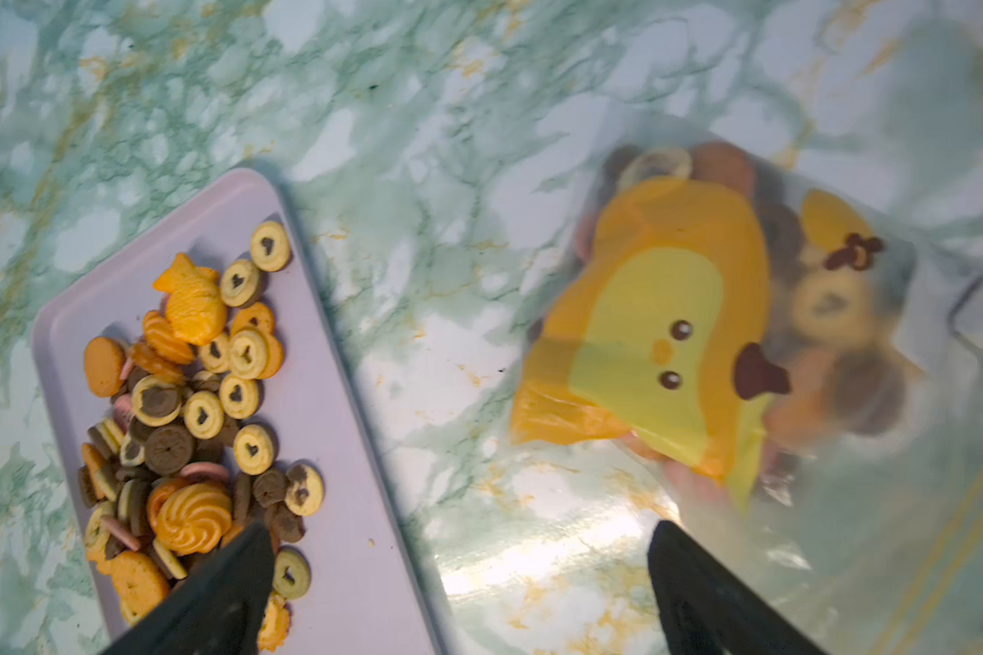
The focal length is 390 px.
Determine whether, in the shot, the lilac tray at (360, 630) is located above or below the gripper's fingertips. In the shot, the lilac tray at (360, 630) is below the gripper's fingertips.
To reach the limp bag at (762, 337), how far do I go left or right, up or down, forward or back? Move 0.109 m to the right, 0.022 m up and 0.058 m forward.
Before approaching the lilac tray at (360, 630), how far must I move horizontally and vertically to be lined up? 0.057 m to the left and 0.179 m down in the tool frame.
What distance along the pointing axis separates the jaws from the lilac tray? Still 0.073 m.
